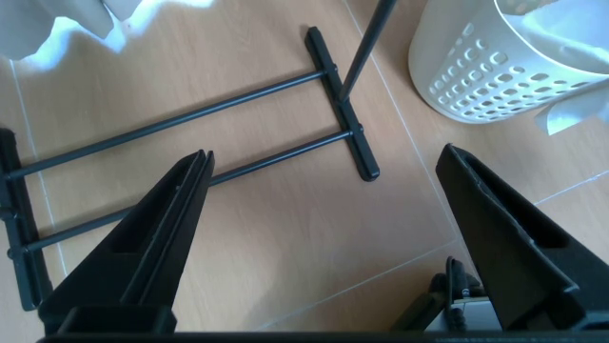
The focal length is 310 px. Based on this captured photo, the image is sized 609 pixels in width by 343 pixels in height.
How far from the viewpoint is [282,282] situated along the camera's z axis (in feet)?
2.22

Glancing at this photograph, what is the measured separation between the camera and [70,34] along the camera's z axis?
2.461 feet

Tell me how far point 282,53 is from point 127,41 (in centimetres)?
38.3

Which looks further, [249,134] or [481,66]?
[249,134]

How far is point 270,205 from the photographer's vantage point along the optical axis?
708 mm

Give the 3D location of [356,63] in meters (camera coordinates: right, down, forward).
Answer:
(0.100, -0.200, 0.570)

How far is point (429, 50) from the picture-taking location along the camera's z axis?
2.124 feet

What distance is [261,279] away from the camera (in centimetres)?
67.4

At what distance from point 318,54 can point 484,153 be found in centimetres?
47.8

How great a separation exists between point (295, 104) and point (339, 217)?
0.29 m

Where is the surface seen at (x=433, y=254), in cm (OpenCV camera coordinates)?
(30.2, 19.0, 71.1)

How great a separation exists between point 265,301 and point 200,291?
0.458ft

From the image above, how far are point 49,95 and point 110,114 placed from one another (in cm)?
14.9

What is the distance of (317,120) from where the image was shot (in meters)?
0.76

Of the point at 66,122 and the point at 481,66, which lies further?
the point at 66,122

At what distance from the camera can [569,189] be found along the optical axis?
763 millimetres

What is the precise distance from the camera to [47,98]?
0.72 m

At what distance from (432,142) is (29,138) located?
941 millimetres

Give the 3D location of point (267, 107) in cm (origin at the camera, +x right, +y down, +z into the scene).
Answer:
(-8.2, -15.7, 75.4)

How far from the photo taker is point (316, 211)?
712 mm

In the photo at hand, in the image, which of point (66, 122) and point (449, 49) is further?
point (66, 122)
